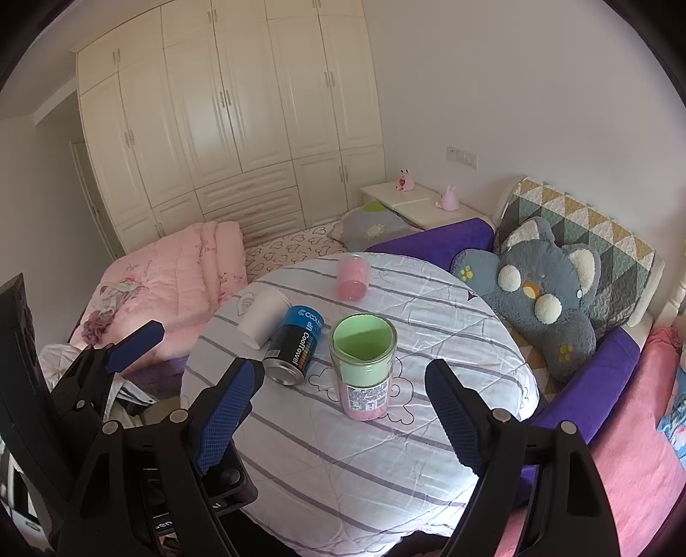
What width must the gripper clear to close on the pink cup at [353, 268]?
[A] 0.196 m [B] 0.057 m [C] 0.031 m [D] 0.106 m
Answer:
B
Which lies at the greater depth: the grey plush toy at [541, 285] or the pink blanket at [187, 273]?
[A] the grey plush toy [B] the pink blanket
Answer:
B
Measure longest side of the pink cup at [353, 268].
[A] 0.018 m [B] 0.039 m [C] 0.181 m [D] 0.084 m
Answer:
D
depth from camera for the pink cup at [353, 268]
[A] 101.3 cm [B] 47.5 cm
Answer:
B
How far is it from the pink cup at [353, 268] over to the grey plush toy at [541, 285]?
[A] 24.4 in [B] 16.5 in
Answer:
A
